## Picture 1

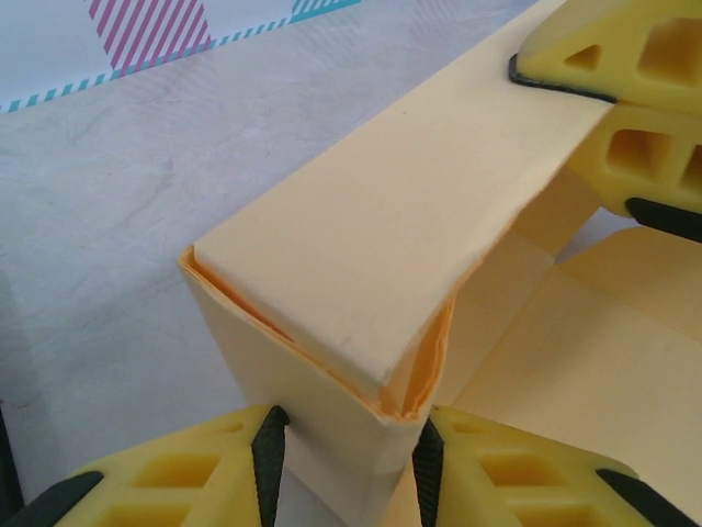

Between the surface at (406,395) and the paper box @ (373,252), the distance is 0.021 m.
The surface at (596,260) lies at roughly 0.200 m from the camera.
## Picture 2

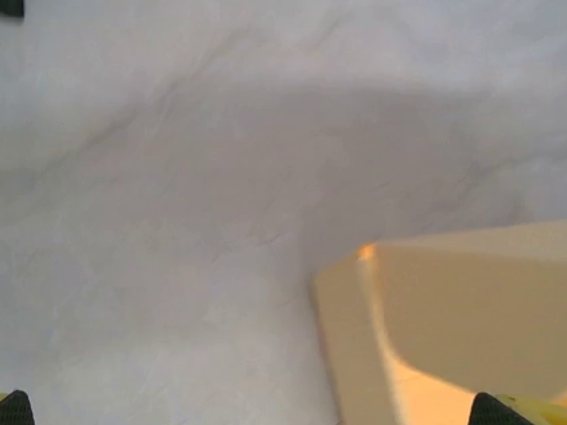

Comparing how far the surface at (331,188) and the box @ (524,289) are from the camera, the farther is the surface at (331,188).
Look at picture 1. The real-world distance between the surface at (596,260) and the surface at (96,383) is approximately 0.222 m.
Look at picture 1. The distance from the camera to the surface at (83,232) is 0.217 m.
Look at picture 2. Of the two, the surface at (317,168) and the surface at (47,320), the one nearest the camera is the surface at (47,320).
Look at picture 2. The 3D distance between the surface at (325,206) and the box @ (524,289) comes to 0.118 m.
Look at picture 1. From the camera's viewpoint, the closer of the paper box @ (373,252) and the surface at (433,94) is the paper box @ (373,252).
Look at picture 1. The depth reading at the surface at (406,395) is 0.061 m.
